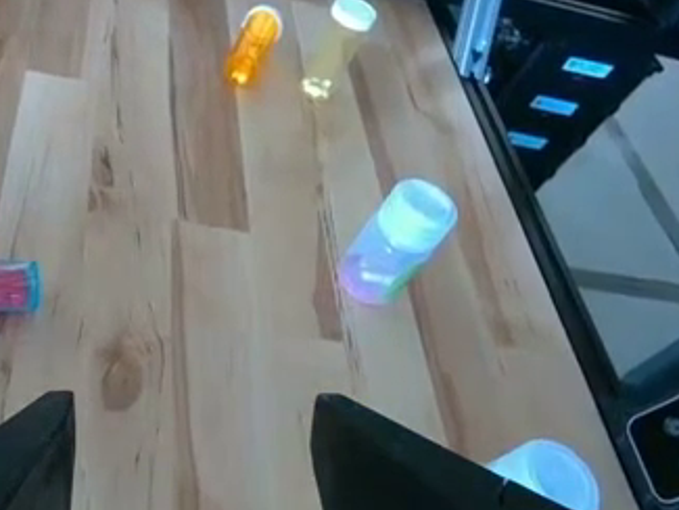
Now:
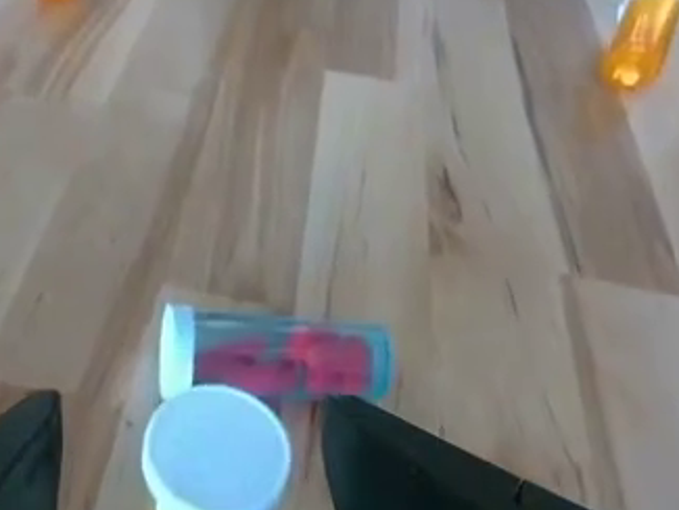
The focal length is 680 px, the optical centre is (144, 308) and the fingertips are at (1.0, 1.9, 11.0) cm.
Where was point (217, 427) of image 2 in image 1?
out of view
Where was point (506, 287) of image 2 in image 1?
[136, 231]
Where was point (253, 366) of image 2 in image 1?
out of view
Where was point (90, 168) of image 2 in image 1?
out of view
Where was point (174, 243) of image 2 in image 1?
out of view
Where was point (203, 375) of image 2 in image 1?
out of view
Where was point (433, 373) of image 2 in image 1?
[80, 292]
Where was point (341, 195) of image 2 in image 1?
[29, 169]
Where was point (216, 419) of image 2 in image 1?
out of view
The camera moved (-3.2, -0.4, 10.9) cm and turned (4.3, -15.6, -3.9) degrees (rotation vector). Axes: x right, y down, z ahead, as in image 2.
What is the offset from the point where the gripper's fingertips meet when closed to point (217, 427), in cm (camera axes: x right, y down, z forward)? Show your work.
In image 1: out of view, so can't triangulate
Depth by eye: about 12.4 cm
Right of the camera = (x - centre x) * depth / focal length = (217 - 144) * 12.4 / 680 = 1.3 cm
Down from the camera = (y - centre y) * depth / focal length = (427 - 308) * 12.4 / 680 = 2.2 cm
From the fingertips = (right, down, depth) - fingertips = (1.3, 2.2, 12.4) - (1.0, 1.9, 11.0) = (0.3, 0.3, 1.4) cm
Would the fingertips close on that exact spot? maybe
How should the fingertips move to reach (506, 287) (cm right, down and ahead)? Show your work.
In image 1: (136, 231)
Lens distortion: small
Corrected for the turn = (136, 231) rotated by (-4.3, 15.6, 3.9) degrees = (328, 287)
Shift in x = 328 - 506 = -178 px
Pixels from centre = 328 - 144 = 184 px
Depth = (focal length * move right - pixels from centre * move ahead) / shift = (680 * (-3.2) - 184 * 10.9) / (-178) = (-2176 - 2005.6) / (-178) = -4181.6 / (-178) = 23.5 cm
Right of the camera = (x - centre x) * depth / focal length = (506 - 144) * 23.5 / 680 = 12.5 cm
Down from the camera = (y - centre y) * depth / focal length = (287 - 308) * 23.5 / 680 = -0.7 cm
From the fingertips = (right, down, depth) - fingertips = (12.5, -0.7, 23.5) - (1.0, 1.9, 11.0) = (11.5, -2.6, 12.5) cm
Would the fingertips close on that exact spot? no
